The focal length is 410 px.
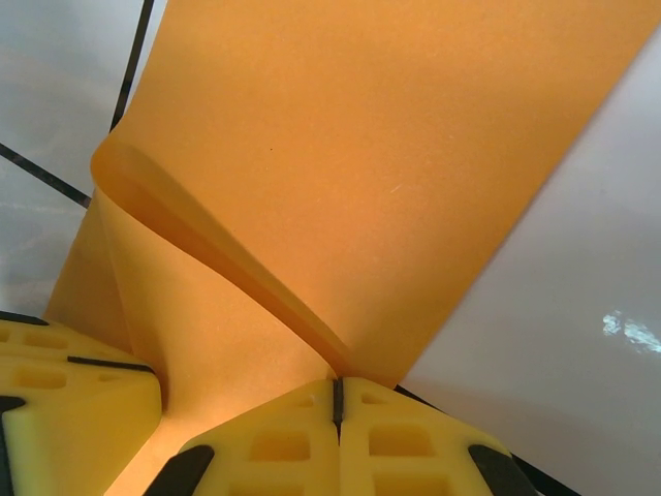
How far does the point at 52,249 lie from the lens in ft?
0.449

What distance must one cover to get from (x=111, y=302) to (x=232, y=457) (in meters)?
0.084

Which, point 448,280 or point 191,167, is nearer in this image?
point 448,280

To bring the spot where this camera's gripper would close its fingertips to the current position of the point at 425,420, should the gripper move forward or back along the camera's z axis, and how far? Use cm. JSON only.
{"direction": "back", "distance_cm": 2.2}

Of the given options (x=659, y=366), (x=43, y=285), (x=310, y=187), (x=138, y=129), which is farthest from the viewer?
(x=43, y=285)

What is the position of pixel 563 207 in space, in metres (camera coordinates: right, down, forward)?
(0.043, -0.008, 0.075)

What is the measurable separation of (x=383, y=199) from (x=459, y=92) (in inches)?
1.03

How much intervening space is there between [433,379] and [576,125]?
0.186 feet

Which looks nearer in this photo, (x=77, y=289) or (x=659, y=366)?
(x=659, y=366)

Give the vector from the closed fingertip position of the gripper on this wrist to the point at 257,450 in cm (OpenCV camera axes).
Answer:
(-1.5, 0.0, -2.3)

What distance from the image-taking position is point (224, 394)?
10.3 centimetres

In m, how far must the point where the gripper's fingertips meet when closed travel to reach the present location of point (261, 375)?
0.020

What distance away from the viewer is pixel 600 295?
2.90 inches

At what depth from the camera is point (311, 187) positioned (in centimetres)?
9.6

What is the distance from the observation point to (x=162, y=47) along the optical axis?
112 mm

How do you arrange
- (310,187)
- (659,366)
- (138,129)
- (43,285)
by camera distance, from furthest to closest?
(43,285), (138,129), (310,187), (659,366)

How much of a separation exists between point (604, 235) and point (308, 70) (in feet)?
0.232

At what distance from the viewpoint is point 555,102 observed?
0.075 m

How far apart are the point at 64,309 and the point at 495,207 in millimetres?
136

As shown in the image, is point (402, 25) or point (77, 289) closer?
point (402, 25)

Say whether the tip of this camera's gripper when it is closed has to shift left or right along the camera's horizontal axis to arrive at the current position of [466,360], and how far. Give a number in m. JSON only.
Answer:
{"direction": "right", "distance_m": 0.026}

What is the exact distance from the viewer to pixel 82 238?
0.130 metres

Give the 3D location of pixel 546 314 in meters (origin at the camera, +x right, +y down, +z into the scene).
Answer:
(0.041, 0.012, 0.077)

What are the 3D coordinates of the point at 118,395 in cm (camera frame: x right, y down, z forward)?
(-4.9, 3.3, 9.3)

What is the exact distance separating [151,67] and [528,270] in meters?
0.111

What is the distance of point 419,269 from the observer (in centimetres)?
8.7

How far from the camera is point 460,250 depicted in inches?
3.28
